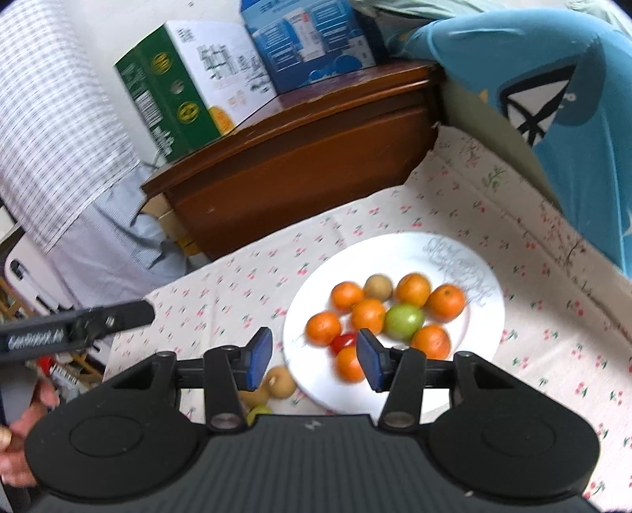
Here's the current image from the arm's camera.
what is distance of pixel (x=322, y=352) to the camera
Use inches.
I'd estimate 10.1 inches.
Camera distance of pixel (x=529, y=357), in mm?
The camera is 176 millimeters from pixel (x=529, y=357).
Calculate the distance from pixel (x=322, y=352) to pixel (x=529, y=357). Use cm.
It comes to 18.0 centimeters.
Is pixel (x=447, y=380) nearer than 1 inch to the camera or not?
nope
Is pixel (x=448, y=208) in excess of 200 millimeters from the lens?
yep
